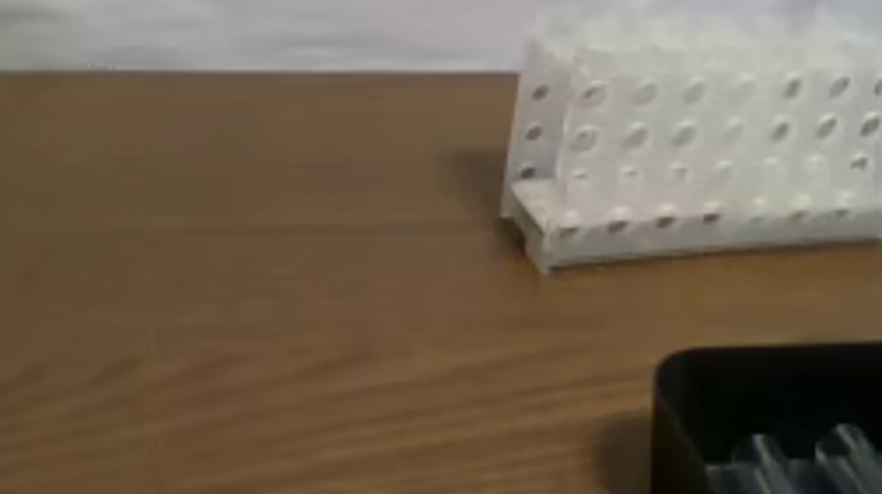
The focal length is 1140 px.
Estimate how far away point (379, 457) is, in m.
0.373
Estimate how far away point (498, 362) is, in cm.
42.1
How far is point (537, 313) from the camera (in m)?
0.450
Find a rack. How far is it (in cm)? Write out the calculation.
Position in the image: (736, 141)
Edge pixels: (723, 15), (742, 245)
Apparent span = √((742 − 723)² + (245 − 15)²) = 231 px
True span ≈ 10.0 cm
Depth = focal length × true span / apparent span = 1140 × 10.0 / 231 = 49.4 cm
